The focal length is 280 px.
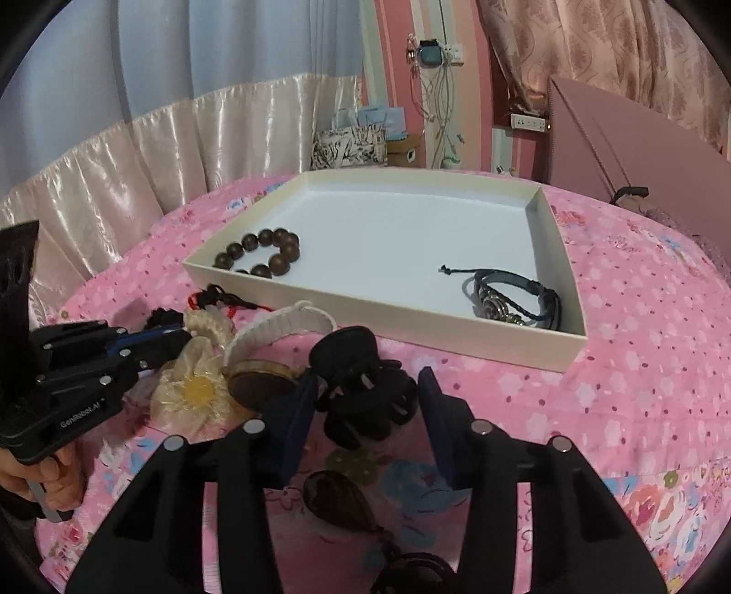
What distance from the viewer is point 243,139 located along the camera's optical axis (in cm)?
57.4

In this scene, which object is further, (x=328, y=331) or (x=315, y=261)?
(x=315, y=261)

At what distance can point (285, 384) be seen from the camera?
130 mm

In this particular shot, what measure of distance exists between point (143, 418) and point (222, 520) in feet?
0.547

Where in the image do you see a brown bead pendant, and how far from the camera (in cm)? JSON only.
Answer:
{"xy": [338, 498], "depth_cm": 10.3}

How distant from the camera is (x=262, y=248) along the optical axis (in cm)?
28.8

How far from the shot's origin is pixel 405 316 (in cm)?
15.6

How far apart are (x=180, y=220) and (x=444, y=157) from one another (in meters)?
1.045

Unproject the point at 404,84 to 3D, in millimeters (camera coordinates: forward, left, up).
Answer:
(912, -161, 900)

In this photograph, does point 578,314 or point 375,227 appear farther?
point 375,227

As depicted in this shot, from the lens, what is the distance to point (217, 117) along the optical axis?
48.3 cm

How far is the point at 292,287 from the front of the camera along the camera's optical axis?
0.179 meters

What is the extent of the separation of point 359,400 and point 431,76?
1228mm

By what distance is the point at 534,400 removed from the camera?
0.128 m

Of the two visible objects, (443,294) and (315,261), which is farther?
(315,261)

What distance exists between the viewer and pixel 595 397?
11.7cm

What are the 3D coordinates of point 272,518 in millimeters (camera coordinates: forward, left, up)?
(97, 44, -103)

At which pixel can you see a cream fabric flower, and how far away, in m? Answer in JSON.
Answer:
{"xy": [197, 389], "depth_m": 0.134}

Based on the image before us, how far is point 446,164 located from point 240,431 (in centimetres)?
121.8
